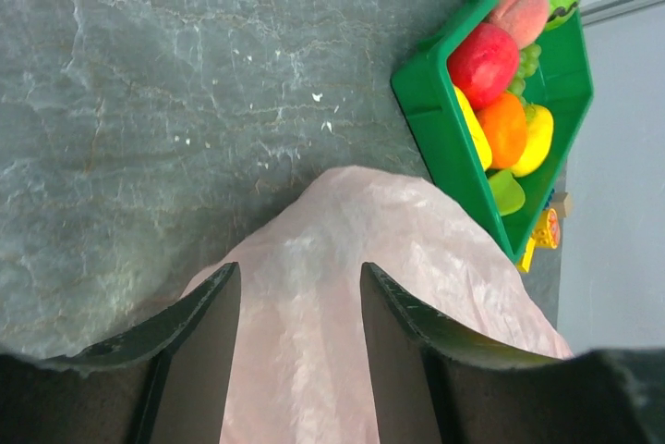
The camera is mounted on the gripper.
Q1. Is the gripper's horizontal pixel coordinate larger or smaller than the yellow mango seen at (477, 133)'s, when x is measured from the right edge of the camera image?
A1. larger

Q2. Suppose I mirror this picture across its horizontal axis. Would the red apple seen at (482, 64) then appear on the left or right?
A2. right

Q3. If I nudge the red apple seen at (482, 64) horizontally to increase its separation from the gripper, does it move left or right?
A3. right

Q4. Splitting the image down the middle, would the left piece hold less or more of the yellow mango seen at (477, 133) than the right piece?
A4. less

